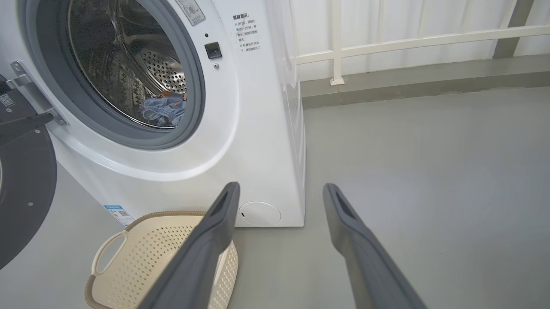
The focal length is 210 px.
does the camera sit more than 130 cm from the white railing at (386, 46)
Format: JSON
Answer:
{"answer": false}
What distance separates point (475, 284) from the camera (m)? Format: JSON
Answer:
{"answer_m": 0.388}
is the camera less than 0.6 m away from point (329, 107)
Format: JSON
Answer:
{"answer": false}
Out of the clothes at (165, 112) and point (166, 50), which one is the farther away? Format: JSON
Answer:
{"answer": "point (166, 50)"}
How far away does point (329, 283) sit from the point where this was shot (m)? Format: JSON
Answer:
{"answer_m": 0.452}
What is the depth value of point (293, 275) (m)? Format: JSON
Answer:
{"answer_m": 0.481}
